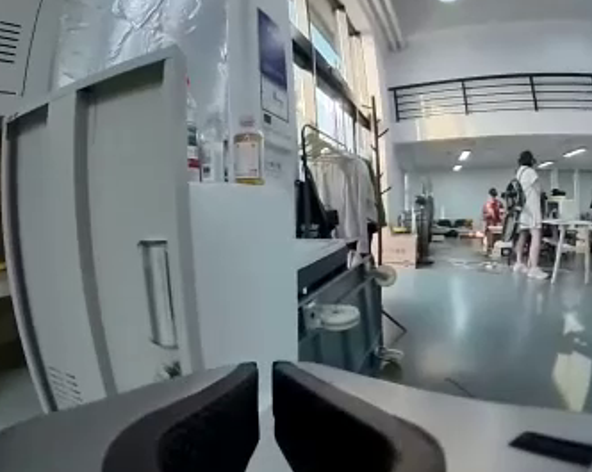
**Question:** In this picture, how far from the camera is the point at x=337, y=355, in millimeters? No need to be exact.
**Answer:** 1099 mm

**Question:** depth of the point at x=309, y=65
Measure in millimeters. No need to be exact.
**Answer:** 2515 mm

**Question:** Please report the distance between the lens and the point at x=271, y=228. Measure in millimeters. No need to be exact.
**Answer:** 597 mm

**Question:** how far apart the point at x=337, y=355 and the point at x=111, y=312
Measure in millimeters. No need to be exact.
**Answer:** 1047 mm

**Question:** How far does the camera sit from the point at x=325, y=314, in millimeters? No need to be exact.
**Answer:** 845 mm

**Question:** I'd like the distance from the camera to the point at x=138, y=275. Measure in millimeters. No need to be exact.
**Answer:** 205 mm

**Question:** So which is further, the point at x=111, y=312 or the point at x=364, y=335?
**Answer:** the point at x=364, y=335

